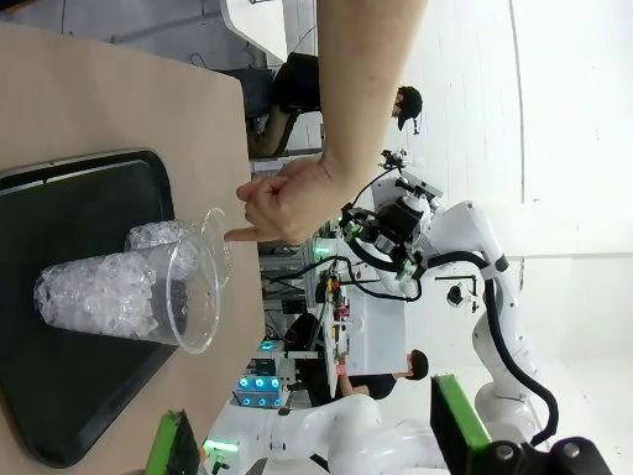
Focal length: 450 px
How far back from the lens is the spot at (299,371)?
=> 10.0 feet
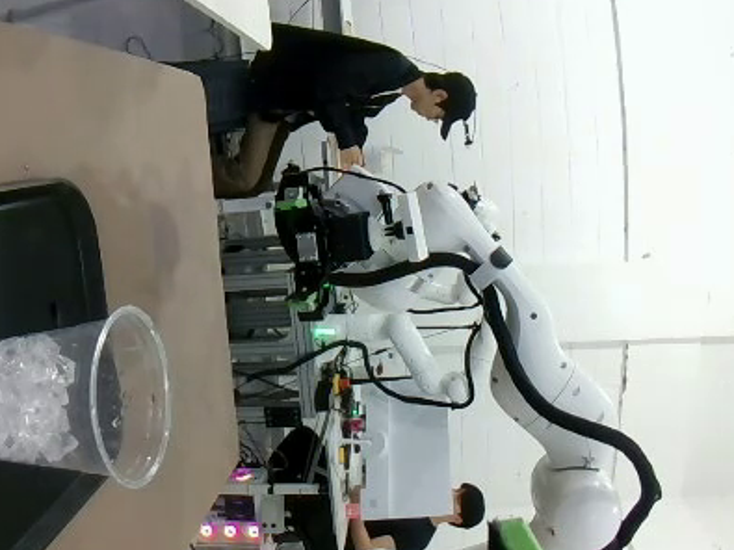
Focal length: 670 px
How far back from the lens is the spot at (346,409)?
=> 9.5 feet
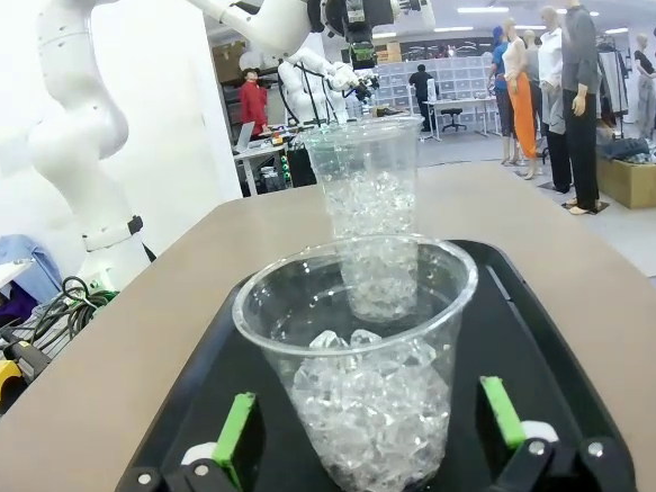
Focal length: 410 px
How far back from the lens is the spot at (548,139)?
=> 10.9 feet
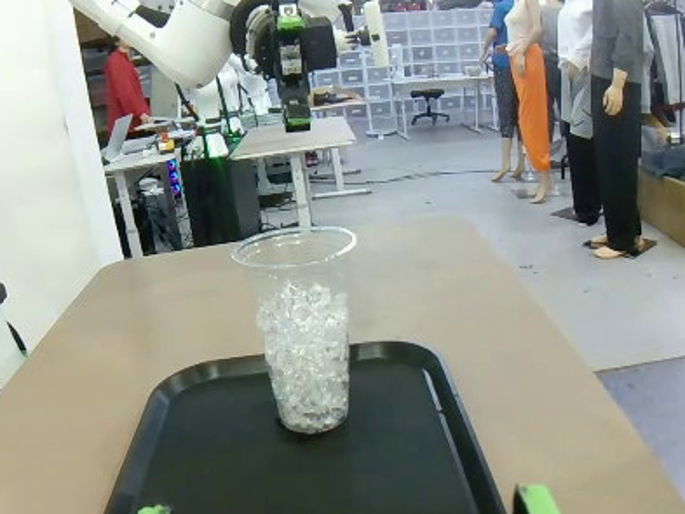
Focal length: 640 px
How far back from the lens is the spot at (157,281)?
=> 2.8 feet
